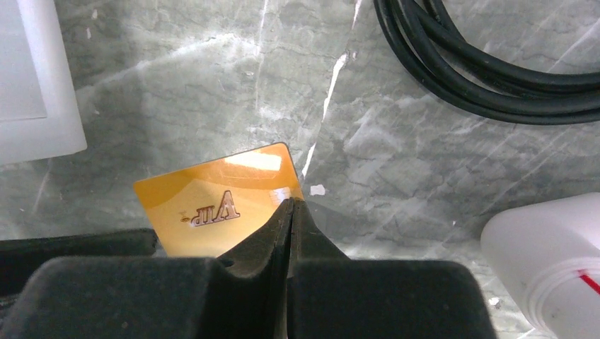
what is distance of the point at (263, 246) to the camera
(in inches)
3.5

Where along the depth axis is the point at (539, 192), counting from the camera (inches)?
5.4

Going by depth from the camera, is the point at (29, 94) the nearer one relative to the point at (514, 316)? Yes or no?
Yes.

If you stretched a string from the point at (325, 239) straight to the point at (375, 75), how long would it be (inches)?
2.9

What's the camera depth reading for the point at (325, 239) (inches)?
3.7

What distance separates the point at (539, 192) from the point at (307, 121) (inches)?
4.3

